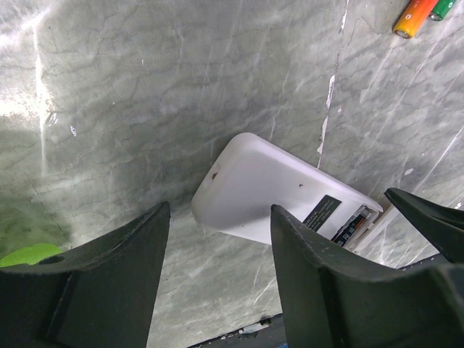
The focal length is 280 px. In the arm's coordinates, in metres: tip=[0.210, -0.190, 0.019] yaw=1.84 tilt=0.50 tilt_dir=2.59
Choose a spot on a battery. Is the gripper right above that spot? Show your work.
Battery: at (417, 10)
Going straight down, the gripper lands at: (219, 209)
Error right in the picture ≈ 0.099 m
Error up in the picture ≈ 0.091 m
Picture right, in the arm's axes = (cos(yaw), sin(yaw)) = (cos(1.84), sin(1.84)) = (-0.266, 0.964)
Picture up, in the arm's axes = (-sin(yaw), cos(yaw)) = (-0.964, -0.266)
Move = error right × picture right + error up × picture up = 0.099 × (-0.266, 0.964) + 0.091 × (-0.964, -0.266) = (-0.114, 0.071) m
Target = tip + move = (0.210, -0.190) + (-0.114, 0.071) = (0.096, -0.119) m
Distance to move = √((-0.114)² + 0.071²) = 0.134 m
Lined up (within 0.02 m)? 0.134 ≥ 0.02, so no
